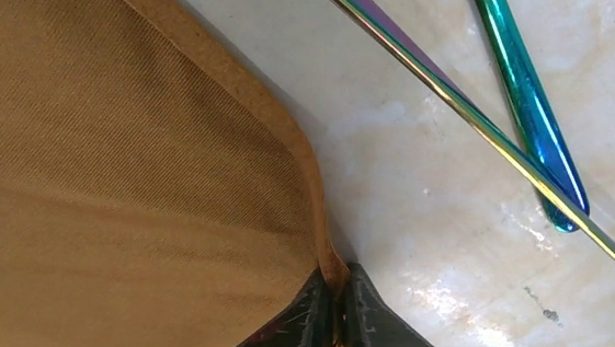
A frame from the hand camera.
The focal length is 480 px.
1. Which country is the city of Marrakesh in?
Morocco
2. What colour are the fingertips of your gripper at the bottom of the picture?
The gripper's fingertips are black.
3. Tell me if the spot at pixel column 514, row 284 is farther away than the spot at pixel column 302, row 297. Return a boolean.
true
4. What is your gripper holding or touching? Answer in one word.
Cloth
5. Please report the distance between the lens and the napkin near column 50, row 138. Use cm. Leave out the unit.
12.4
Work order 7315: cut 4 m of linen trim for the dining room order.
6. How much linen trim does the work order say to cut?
The work order says to cut 4 m of linen trim.
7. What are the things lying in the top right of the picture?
They are slim, shiny metallic pieces with a rainbow sheen that look like utensil handles.
